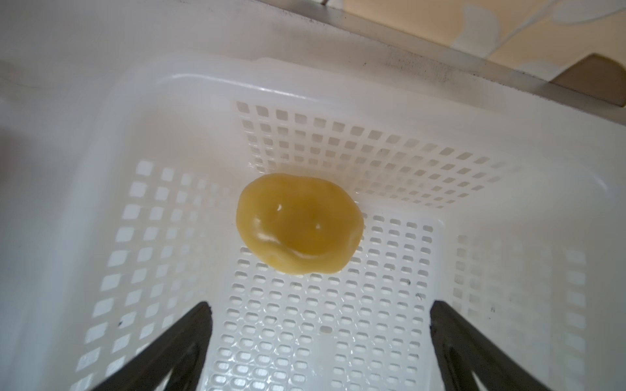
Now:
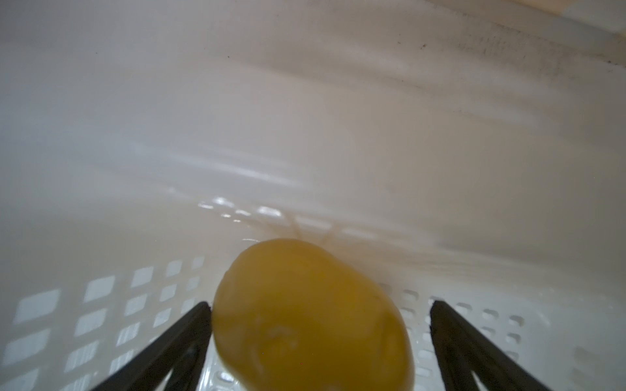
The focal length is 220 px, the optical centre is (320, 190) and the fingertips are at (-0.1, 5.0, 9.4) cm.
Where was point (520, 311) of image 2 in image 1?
[430, 223]
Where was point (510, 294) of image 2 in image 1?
[423, 212]
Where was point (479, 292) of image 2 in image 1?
[405, 211]
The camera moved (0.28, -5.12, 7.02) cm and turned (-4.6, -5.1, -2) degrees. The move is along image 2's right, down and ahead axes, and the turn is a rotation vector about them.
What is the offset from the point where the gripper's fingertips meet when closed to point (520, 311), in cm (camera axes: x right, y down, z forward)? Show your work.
Same point in image 1: (430, 223)
Lens distortion: small
Without the rotation = (430, 223) rotated by (4.6, 5.1, 2) degrees = (453, 211)
Shift in y = 211 - 311 = -100 px
Pixels from centre = 211 - 190 = 21 px
Depth = (focal length * move down - pixels from centre * move ahead) / shift = (220 * (-5.12) - 21 * 7.02) / (-100) = (-1126.4 - 147.42) / (-100) = -1273.82 / (-100) = 12.7 cm
Right of the camera ≈ 11.5 cm
Down from the camera ≈ 6.6 cm
Offset = (right, down, depth) - fingertips = (11.5, 6.6, 12.7) - (-0.1, 5.0, 9.4) = (11.6, 1.6, 3.3) cm
Would the fingertips close on that exact spot? no
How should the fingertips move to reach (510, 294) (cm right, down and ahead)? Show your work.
Same point in image 1: (423, 212)
Lens distortion: small
Without the rotation = (423, 212) rotated by (4.6, 5.1, 2) degrees = (447, 199)
Shift in y = 199 - 294 = -95 px
Pixels from centre = 199 - 190 = 9 px
Depth = (focal length * move down - pixels from centre * move ahead) / shift = (220 * (-5.12) - 9 * 7.02) / (-95) = (-1126.4 - 63.18) / (-95) = -1189.58 / (-95) = 12.5 cm
Right of the camera ≈ 10.8 cm
Down from the camera ≈ 5.6 cm
Offset = (right, down, depth) - fingertips = (10.8, 5.6, 12.5) - (-0.1, 5.0, 9.4) = (10.9, 0.6, 3.1) cm
Would the fingertips close on that exact spot? no
